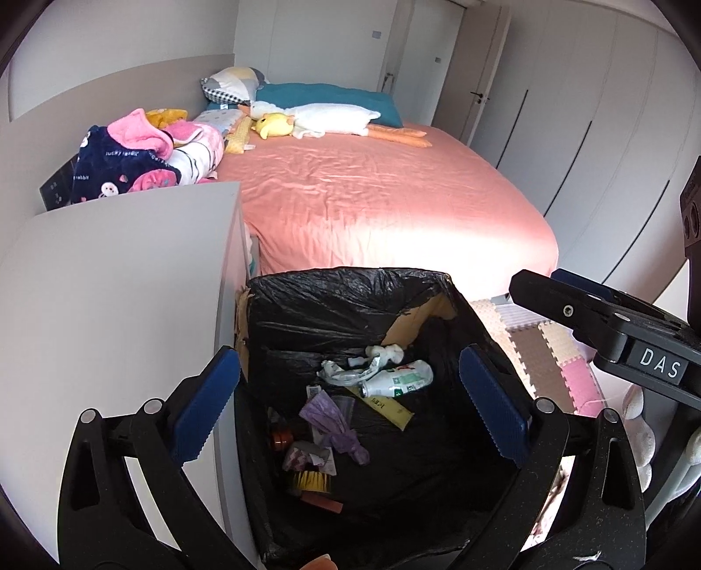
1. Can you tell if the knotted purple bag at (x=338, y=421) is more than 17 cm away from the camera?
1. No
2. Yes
2
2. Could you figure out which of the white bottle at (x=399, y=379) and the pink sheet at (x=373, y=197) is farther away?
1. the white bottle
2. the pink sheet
2
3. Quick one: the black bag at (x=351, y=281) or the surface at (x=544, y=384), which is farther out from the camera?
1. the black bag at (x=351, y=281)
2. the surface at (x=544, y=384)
2
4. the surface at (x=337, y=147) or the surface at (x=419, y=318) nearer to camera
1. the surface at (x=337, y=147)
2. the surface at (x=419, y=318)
2
